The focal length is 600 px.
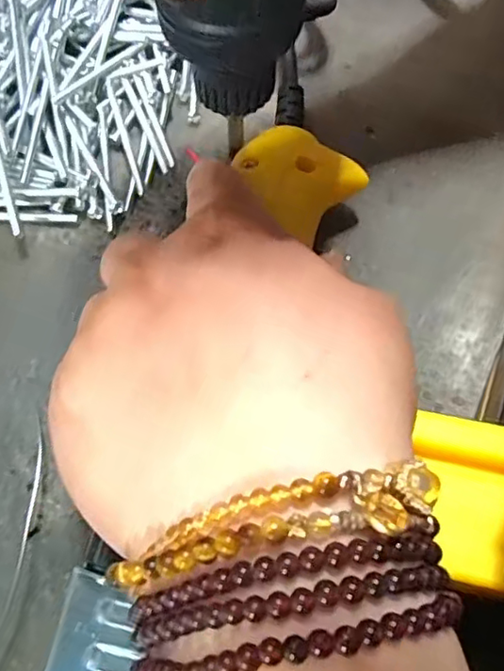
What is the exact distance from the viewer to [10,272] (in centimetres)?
23.4

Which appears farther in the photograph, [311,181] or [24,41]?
[24,41]

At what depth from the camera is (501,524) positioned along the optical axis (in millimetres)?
155

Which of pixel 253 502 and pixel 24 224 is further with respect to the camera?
pixel 24 224

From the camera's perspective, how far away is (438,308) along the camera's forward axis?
0.23 meters

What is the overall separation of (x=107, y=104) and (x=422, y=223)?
14.5 centimetres

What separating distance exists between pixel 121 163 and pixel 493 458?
0.610ft

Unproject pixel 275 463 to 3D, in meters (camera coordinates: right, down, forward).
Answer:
(0.004, 0.023, 0.113)

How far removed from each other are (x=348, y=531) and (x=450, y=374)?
0.13 metres

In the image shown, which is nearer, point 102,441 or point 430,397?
point 102,441

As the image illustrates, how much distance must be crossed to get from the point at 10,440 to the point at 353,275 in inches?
5.56

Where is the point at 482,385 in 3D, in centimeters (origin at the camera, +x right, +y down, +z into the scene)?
(8.3, 1.7, 21.8)

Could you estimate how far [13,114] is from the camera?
0.25m

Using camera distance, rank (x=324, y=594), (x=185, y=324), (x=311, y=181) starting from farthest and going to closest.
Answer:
(x=311, y=181) > (x=185, y=324) > (x=324, y=594)

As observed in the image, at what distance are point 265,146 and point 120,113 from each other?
0.08m

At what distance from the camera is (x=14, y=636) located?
0.19m

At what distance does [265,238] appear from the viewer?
15.0 cm

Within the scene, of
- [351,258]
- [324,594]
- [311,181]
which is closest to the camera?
[324,594]

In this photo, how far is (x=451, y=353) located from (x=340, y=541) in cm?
13.5

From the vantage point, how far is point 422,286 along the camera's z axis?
0.763ft

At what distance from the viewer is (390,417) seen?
0.12 meters

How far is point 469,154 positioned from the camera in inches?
9.99

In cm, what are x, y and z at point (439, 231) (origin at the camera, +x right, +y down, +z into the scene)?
(7.6, -4.3, 24.0)
